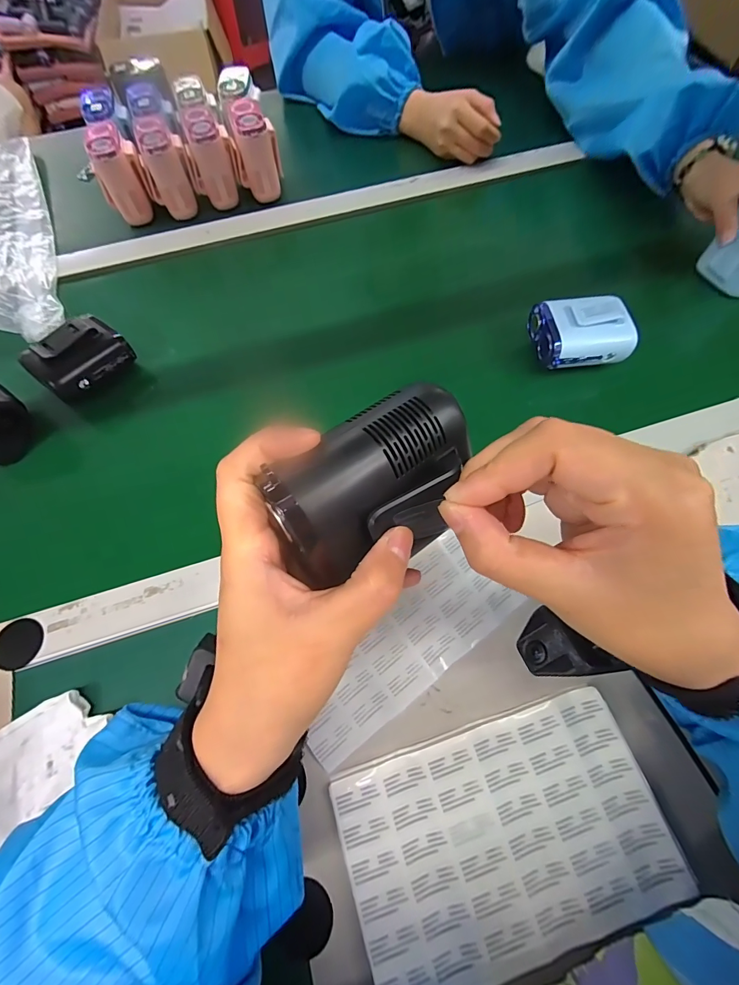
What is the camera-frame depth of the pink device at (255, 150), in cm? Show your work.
Opposite edges: (247, 97), (266, 204)
True size across the view: about 13.7 cm
Size in the image = sqrt((266 - 247)^2 + (204 - 97)^2) = 109 px
Focal length: about 400 px
Distance from the camera = focal length * true size / size in the image = 400 * 13.7 / 109 = 50.3 cm
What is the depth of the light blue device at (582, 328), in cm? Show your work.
Opposite edges: (529, 338), (637, 328)
True size across the view: about 10.2 cm
Size in the image = sqrt((637 - 529)^2 + (338 - 328)^2) = 108 px
Distance from the camera = focal length * true size / size in the image = 400 * 10.2 / 108 = 37.8 cm
